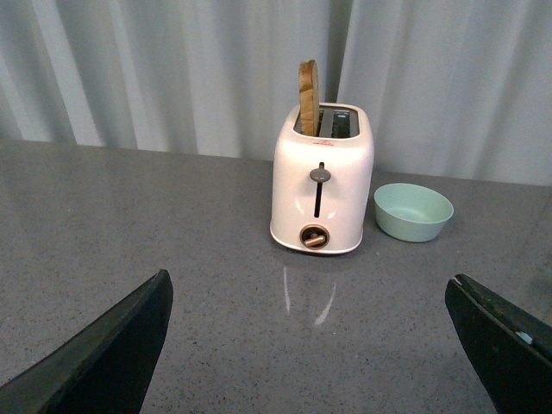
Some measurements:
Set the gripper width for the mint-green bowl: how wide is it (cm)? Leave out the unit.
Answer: 11.3
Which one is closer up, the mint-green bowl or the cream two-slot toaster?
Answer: cream two-slot toaster
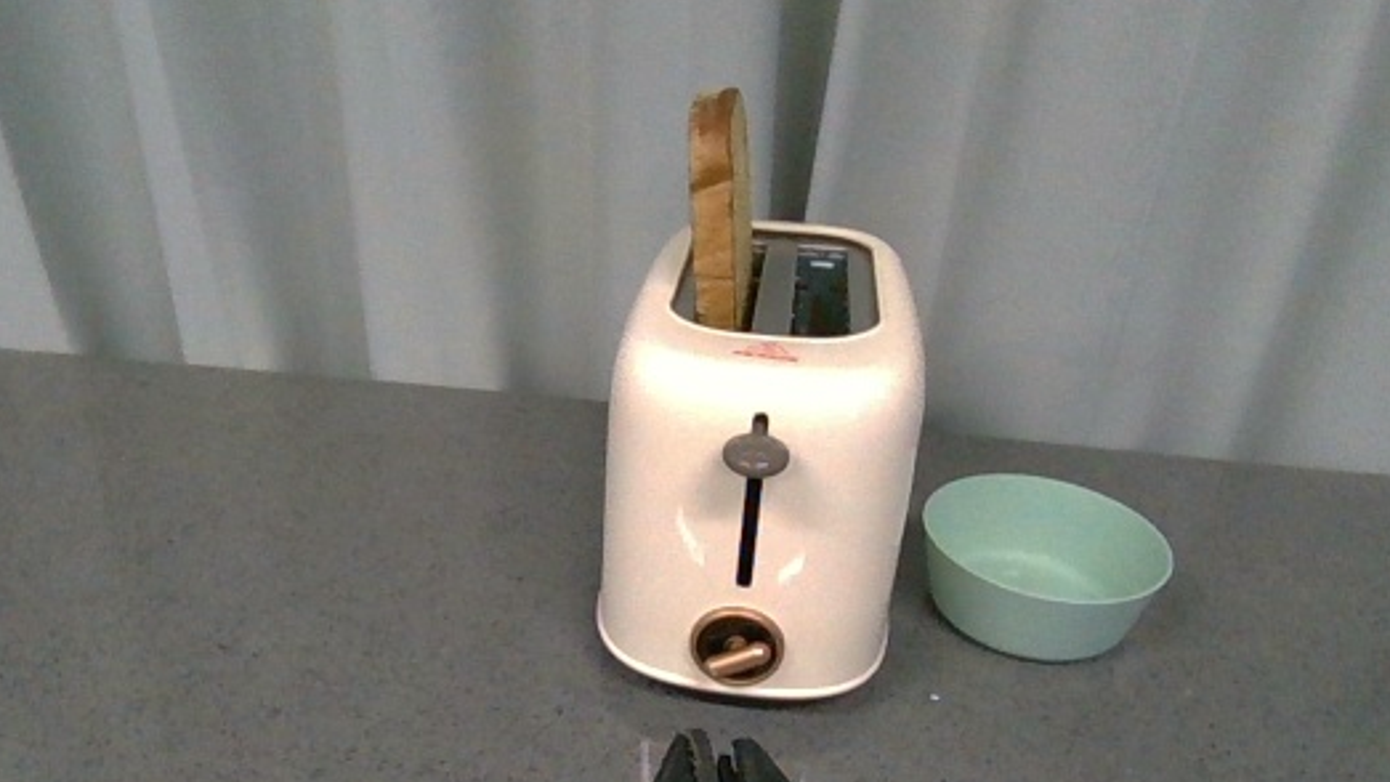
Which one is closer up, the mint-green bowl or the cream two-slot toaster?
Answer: cream two-slot toaster
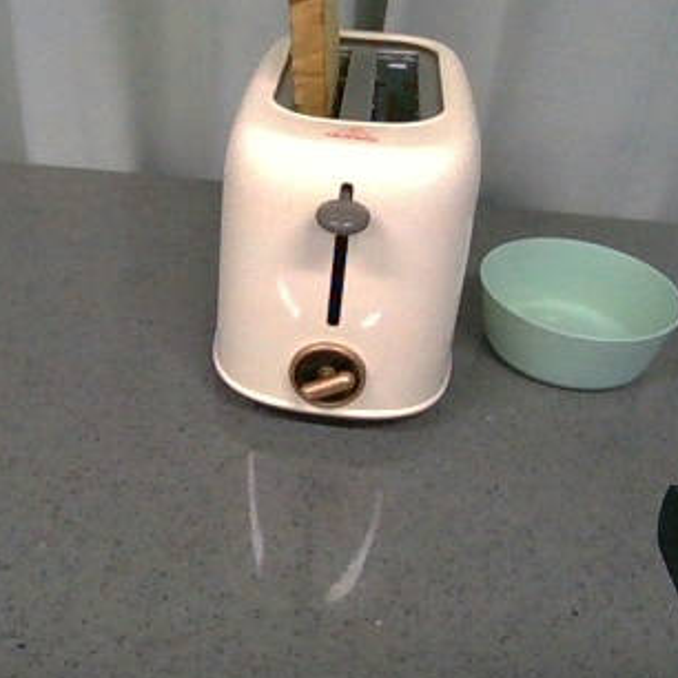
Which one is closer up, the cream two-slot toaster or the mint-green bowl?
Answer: cream two-slot toaster
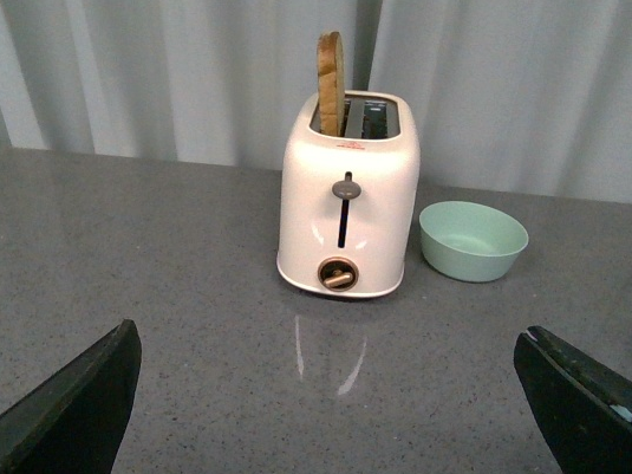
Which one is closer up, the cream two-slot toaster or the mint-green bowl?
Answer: cream two-slot toaster
